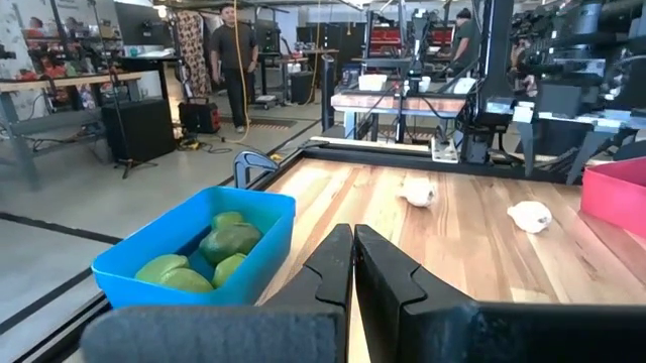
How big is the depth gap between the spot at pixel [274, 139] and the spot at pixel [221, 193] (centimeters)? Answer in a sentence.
The camera's distance to the spot at pixel [274, 139] is greater than its distance to the spot at pixel [221, 193] by 366.8 cm.
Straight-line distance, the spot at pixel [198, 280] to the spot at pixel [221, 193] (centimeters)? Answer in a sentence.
Measured in 3D, the distance from the spot at pixel [198, 280] to the spot at pixel [221, 193] is 14.9 cm.
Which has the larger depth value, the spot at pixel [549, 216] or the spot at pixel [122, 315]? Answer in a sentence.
Between the spot at pixel [122, 315] and the spot at pixel [549, 216], the one that lies farther from the camera is the spot at pixel [549, 216].
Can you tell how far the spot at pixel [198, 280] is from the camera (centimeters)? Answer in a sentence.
From where the picture was taken, the spot at pixel [198, 280] is about 29.2 cm away.
